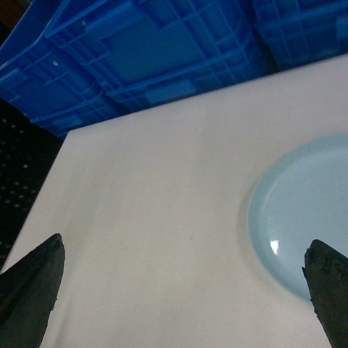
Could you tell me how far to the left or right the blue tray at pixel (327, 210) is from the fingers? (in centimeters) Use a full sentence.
In the left-right direction, the blue tray at pixel (327, 210) is displaced from the claw by 16.5 cm right.
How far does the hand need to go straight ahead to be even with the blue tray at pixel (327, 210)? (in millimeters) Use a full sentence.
The forward offset of the blue tray at pixel (327, 210) from the gripper's fingertips along the approach axis is 172 mm.
